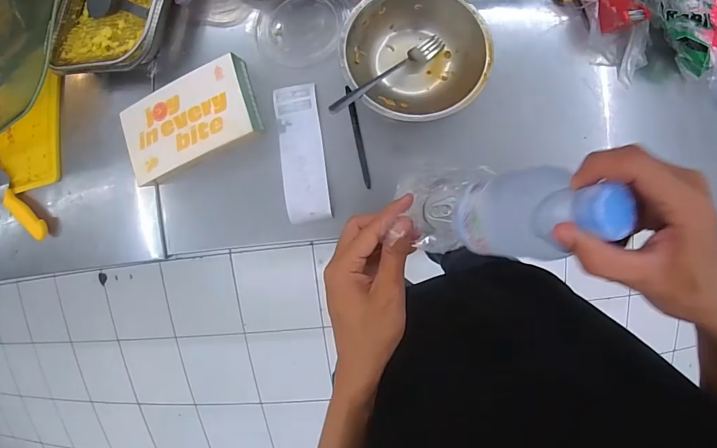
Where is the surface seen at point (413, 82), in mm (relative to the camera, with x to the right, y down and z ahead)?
(68, -189, 537)

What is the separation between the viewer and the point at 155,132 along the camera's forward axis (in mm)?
506

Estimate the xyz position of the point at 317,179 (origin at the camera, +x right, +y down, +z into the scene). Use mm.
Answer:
(-53, -58, 548)

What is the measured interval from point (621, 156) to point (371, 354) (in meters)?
0.231

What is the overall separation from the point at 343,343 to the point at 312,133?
308 millimetres

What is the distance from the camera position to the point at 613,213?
0.625 feet

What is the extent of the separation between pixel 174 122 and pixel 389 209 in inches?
12.95

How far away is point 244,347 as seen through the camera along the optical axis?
151.4 centimetres

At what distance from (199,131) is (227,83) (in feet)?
0.226

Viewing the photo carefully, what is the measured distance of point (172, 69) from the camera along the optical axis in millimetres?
578

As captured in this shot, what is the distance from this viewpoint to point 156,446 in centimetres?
157.9

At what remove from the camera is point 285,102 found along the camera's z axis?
1.767ft

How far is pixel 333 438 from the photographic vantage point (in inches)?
13.04

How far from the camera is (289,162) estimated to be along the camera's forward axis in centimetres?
54.9

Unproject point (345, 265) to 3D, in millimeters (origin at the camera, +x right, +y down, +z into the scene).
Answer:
(-10, 33, 331)

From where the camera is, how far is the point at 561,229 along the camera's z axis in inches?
8.38
